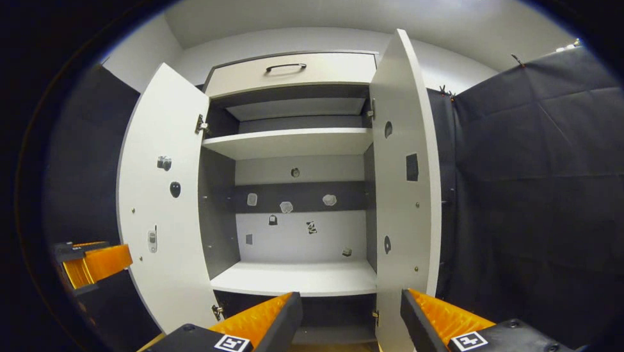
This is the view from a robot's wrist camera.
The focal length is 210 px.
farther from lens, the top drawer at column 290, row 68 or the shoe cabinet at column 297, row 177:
shoe cabinet
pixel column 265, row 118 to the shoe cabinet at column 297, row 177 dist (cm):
31
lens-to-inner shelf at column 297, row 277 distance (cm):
54
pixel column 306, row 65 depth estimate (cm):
53
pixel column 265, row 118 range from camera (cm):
81
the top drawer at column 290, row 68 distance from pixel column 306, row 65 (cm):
5
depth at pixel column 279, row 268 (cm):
62
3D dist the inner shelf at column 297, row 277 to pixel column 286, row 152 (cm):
47
